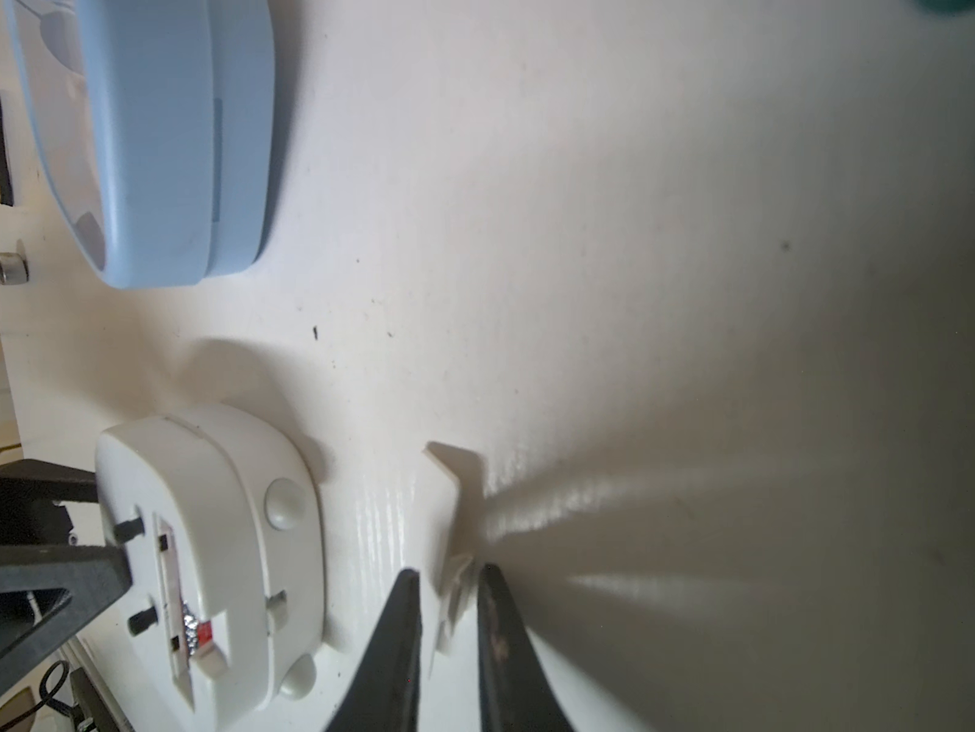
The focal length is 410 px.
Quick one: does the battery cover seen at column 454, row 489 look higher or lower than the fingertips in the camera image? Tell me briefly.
In the camera image, the battery cover seen at column 454, row 489 appears higher than the fingertips.
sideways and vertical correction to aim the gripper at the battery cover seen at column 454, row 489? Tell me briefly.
About 0.3 centimetres right and 2.0 centimetres up.
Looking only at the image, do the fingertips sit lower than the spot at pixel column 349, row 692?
No.
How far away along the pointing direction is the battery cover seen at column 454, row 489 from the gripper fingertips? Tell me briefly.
Approximately 1.0 centimetres.
